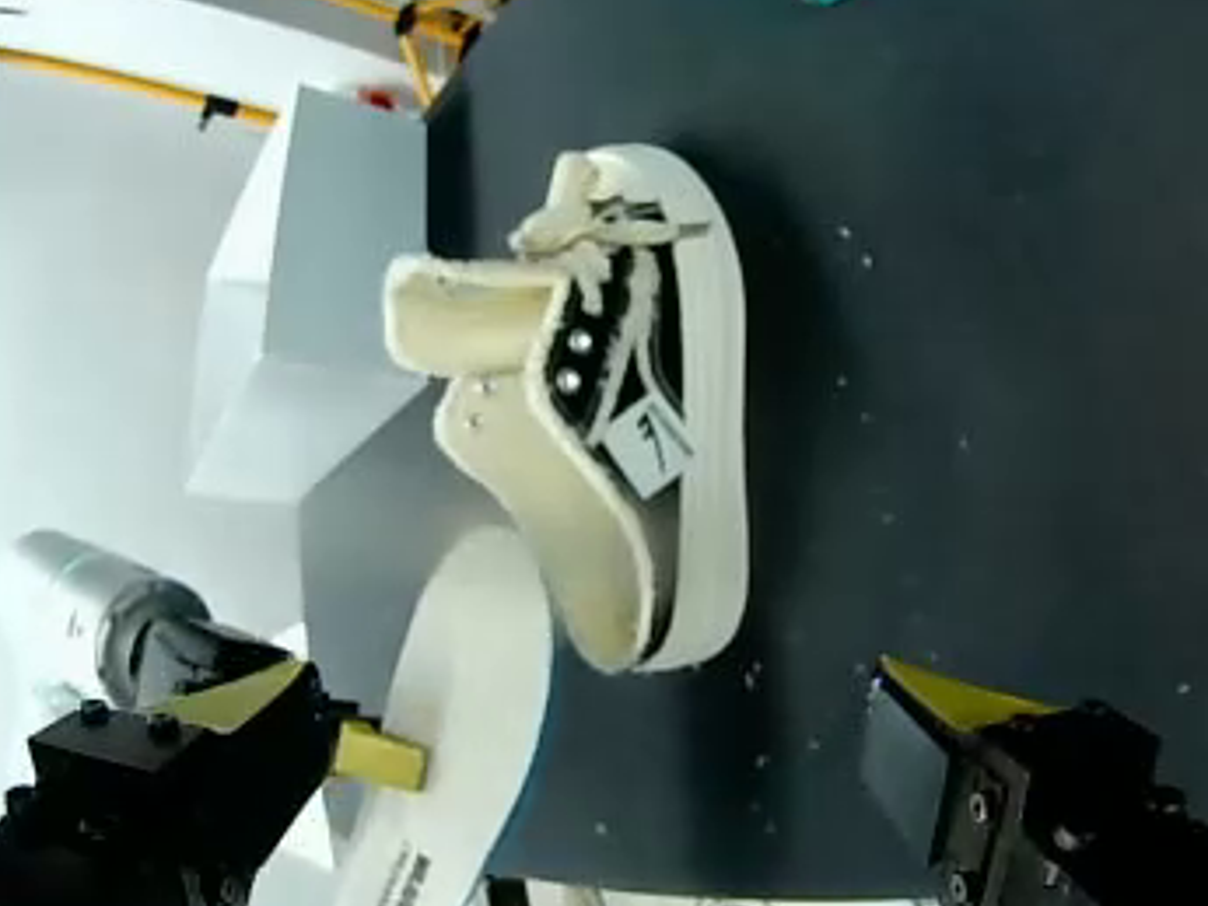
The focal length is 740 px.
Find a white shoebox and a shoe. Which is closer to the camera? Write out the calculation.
White shoebox: pixel (295, 383), depth ≈ 55.1 cm
Shoe: pixel (582, 355), depth ≈ 29.4 cm
Comparison: 29.4 < 55.1
Answer: shoe
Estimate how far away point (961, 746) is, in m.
0.074
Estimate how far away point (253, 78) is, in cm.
205.3
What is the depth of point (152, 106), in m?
1.759
